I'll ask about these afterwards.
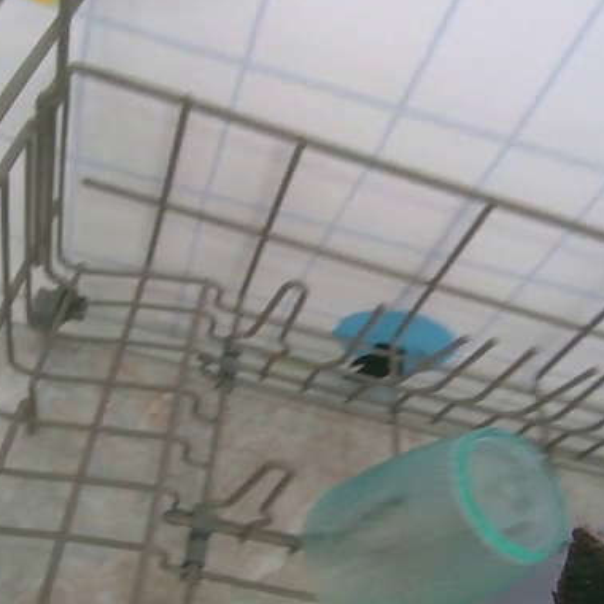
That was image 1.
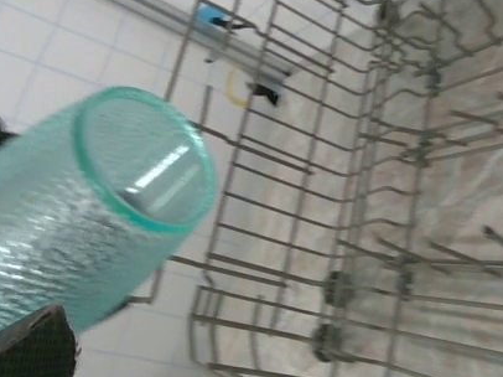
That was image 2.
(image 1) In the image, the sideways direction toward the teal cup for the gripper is right.
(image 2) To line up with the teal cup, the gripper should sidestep left.
